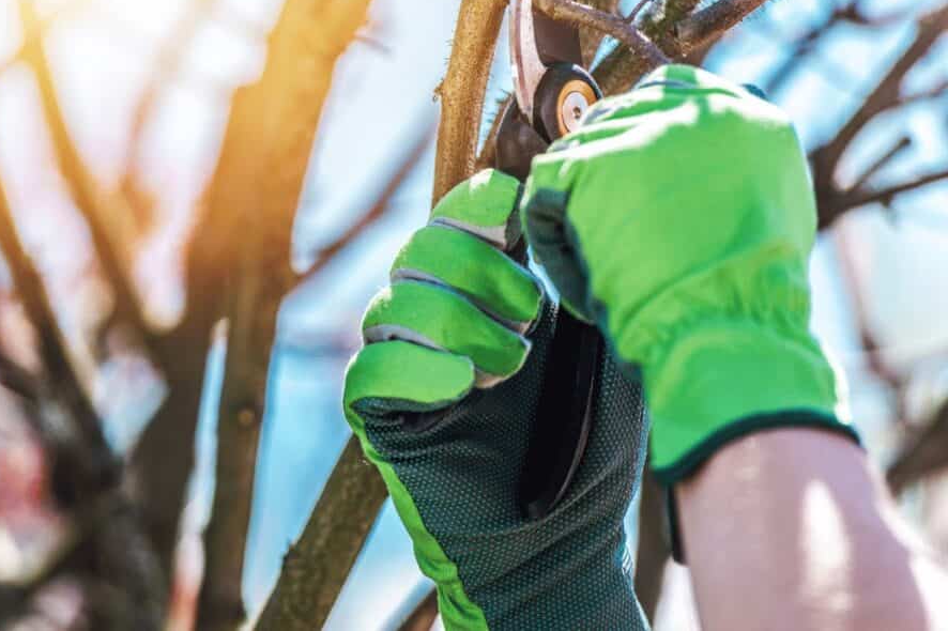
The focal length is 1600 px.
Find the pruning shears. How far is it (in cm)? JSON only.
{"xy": [519, 142], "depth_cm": 65.1}
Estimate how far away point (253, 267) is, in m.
0.940
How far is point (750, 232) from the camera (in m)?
0.522
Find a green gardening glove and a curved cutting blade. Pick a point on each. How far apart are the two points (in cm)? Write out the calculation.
Green gardening glove: at (690, 259), depth ≈ 52.0 cm
Curved cutting blade: at (525, 25), depth ≈ 63.5 cm
Difference across the image ≈ 10.4 cm
Depth difference = 63.5 − 52.0 = 11.5 cm
Distance = √(difference across the image² + depth difference²) = √(10.4² + 11.5²) = 15.5 cm
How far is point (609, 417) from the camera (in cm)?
68.1
